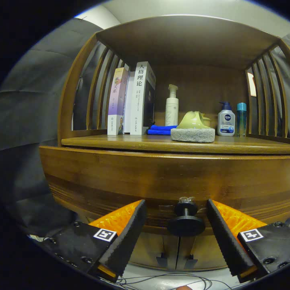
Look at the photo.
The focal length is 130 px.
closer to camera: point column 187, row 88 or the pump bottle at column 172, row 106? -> The pump bottle at column 172, row 106
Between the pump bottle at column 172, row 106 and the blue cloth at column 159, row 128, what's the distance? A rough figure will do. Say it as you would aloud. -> Eleven centimetres
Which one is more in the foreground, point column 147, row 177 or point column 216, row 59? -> Point column 147, row 177
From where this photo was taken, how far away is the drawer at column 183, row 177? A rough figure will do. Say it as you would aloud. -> Fourteen centimetres
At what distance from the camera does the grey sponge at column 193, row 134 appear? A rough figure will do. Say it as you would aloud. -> Eighteen centimetres
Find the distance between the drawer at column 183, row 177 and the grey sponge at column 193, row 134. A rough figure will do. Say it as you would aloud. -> Eight centimetres
